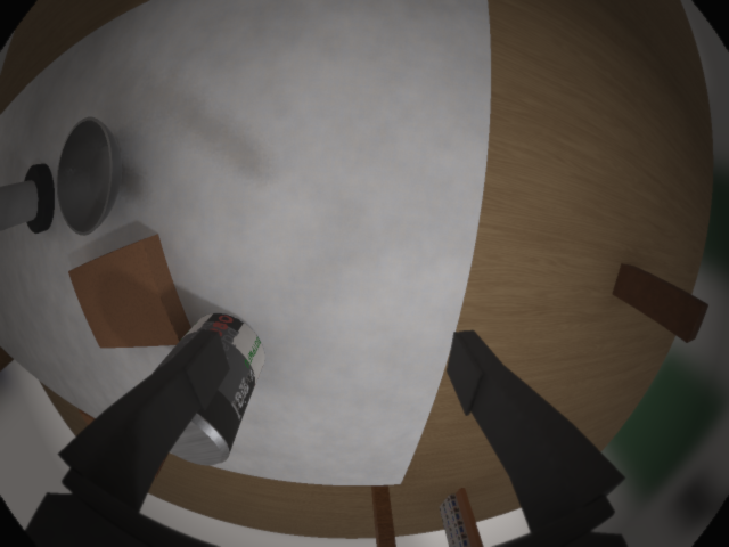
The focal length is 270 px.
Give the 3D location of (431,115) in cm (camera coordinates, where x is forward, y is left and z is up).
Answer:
(16.4, -4.8, 11.4)

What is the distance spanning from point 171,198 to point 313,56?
0.517 ft

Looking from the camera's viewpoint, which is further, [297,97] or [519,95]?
[519,95]

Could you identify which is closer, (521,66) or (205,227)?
(205,227)

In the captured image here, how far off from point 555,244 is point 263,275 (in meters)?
1.463

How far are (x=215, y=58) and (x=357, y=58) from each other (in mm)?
113

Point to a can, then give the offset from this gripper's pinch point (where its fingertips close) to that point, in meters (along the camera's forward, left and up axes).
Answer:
(231, 396), offset (0.051, 0.075, -0.049)

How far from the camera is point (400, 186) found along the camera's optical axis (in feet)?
0.596

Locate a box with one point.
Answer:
(131, 298)

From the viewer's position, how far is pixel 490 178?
1034 millimetres

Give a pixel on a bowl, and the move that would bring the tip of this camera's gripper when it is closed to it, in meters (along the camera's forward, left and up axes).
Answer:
(89, 176), offset (0.052, 0.263, 0.128)

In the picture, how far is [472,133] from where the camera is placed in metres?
0.169

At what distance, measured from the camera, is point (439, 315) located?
0.717 feet

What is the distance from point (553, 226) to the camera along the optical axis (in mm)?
1120

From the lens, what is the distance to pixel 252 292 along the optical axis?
0.203 m

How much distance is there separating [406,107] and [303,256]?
0.134 m

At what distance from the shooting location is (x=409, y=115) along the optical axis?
16.4cm

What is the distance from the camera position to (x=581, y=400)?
66.55 inches

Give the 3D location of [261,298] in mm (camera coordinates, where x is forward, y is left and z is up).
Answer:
(205, 84, -20)

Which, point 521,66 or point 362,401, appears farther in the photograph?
point 521,66
